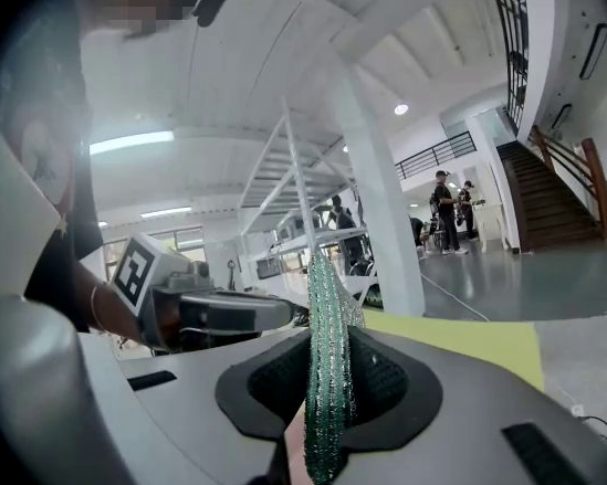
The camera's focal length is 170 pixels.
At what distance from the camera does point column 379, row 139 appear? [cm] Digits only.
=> 99.2
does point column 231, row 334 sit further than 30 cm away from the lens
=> No.
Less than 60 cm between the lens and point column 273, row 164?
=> No.
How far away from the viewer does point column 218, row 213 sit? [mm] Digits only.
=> 5033
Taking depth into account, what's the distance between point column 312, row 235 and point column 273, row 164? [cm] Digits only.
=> 102.8
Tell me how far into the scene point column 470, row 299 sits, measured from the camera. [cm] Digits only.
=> 93.0
